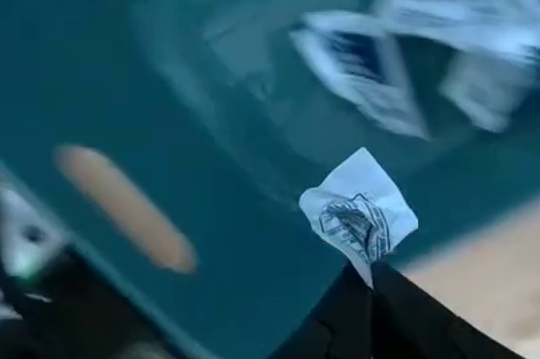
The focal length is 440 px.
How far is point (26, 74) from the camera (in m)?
0.12
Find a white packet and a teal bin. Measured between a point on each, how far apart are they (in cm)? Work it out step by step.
White packet: pixel (346, 47), depth: about 15.2 cm
Teal bin: pixel (117, 54), depth: about 14.8 cm
Gap across the image: about 7.9 cm
Depth gap = 15.2 - 14.8 = 0.4 cm
Total distance = sqrt(gap across the image^2 + depth gap^2) = sqrt(7.9^2 + 0.4^2) = 7.9 cm
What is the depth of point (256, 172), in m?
0.18
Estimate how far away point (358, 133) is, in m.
0.17
